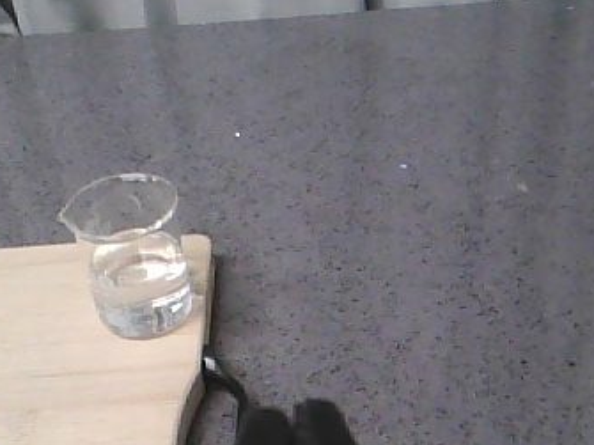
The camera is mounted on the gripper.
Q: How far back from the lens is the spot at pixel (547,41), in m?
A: 0.658 meters
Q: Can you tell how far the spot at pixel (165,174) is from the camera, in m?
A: 0.547 meters
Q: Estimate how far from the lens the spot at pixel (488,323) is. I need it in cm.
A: 41.5 centimeters
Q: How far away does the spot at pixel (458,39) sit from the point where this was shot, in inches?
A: 26.5 inches
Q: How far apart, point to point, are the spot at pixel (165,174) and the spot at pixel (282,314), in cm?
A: 15.8 centimeters
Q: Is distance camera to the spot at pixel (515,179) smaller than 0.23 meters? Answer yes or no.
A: no
